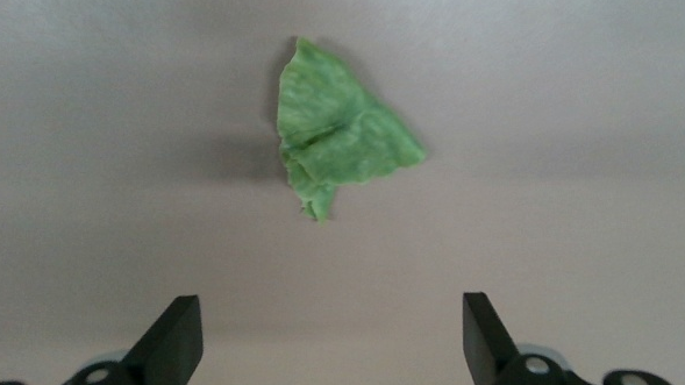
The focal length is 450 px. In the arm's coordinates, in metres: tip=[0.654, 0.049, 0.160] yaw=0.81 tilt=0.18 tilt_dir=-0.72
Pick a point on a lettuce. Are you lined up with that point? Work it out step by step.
Lettuce: pixel (337, 129)
Spot straight below the gripper: (343, 162)
Error right in the picture ≈ -0.003 m
Error up in the picture ≈ 0.022 m
Picture right, in the arm's axes = (cos(yaw), sin(yaw)) = (cos(0.81), sin(0.81)) = (0.689, 0.724)
Picture up, in the arm's axes = (-sin(yaw), cos(yaw)) = (-0.724, 0.689)
Move = error right · picture right + error up · picture up = -0.003 · (0.689, 0.724) + 0.022 · (-0.724, 0.689) = (-0.018, 0.013) m
Target = tip + move = (0.654, 0.049) + (-0.018, 0.013) = (0.636, 0.062) m
Length of the move = √((-0.018)² + 0.013²) = 0.022 m
Lined up (within 0.02 m)? 0.022 ≥ 0.02, so no
